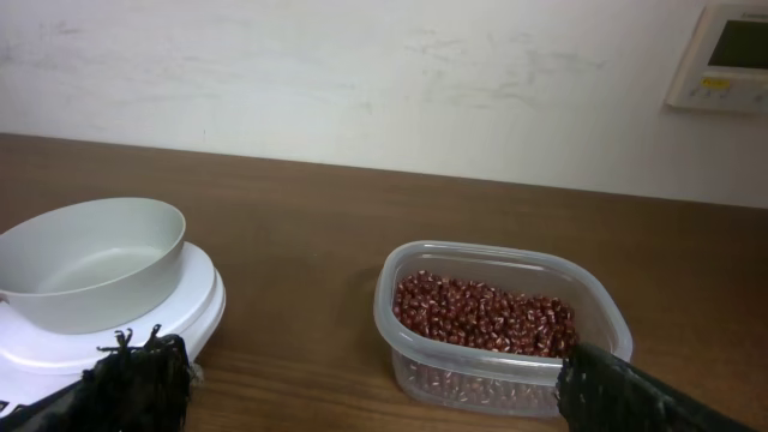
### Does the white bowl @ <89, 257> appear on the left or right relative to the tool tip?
Left

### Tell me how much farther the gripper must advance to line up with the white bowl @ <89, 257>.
7.8 in

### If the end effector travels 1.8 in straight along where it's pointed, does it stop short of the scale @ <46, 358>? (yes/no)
Yes

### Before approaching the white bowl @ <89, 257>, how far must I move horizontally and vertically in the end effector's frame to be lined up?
Left: 9.4 in; down: 3.6 in

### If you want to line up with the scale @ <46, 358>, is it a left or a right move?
Left

